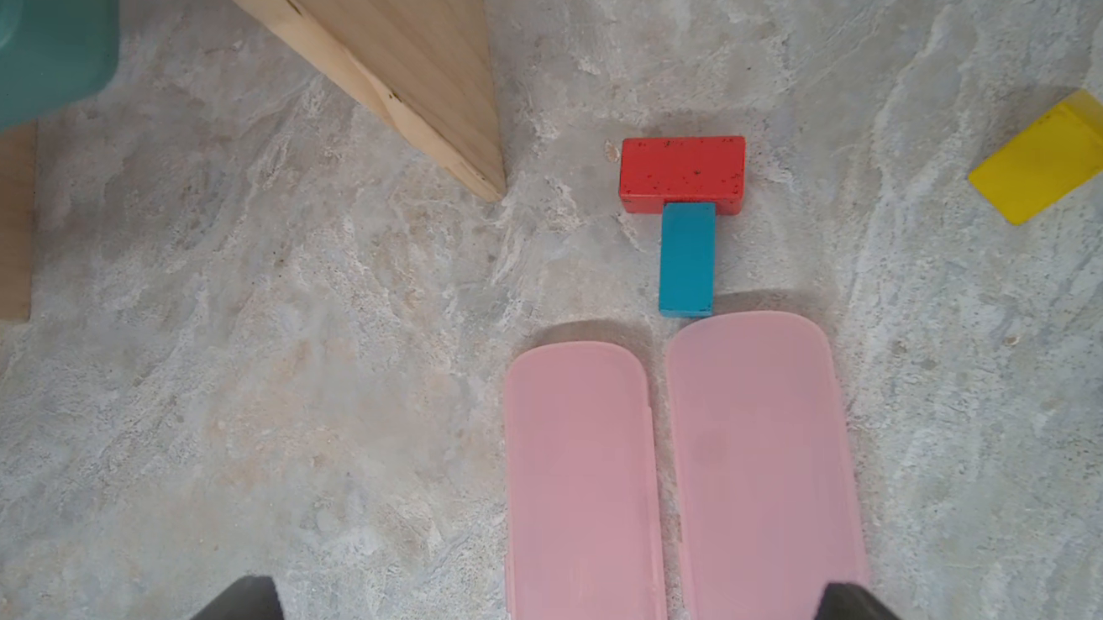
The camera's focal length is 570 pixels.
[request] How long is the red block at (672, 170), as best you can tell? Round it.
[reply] approximately 2 inches
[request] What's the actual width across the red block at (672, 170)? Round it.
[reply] approximately 1 inch
